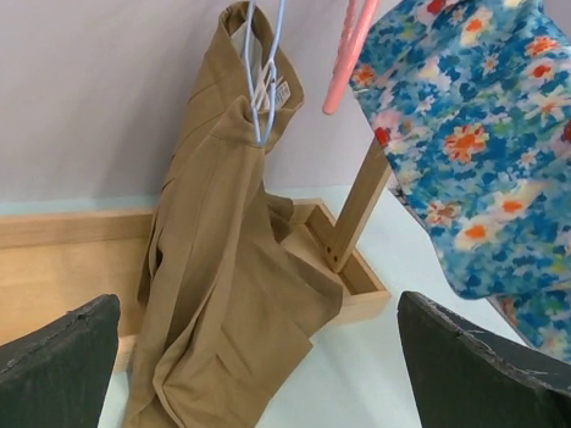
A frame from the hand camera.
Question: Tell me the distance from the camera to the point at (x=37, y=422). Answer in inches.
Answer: 3.5 inches.

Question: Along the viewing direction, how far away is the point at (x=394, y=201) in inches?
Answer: 41.6 inches.

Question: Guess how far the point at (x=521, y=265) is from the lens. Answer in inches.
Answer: 16.8 inches.

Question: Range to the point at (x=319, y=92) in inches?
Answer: 32.9 inches.

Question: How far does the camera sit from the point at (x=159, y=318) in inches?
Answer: 18.9 inches.

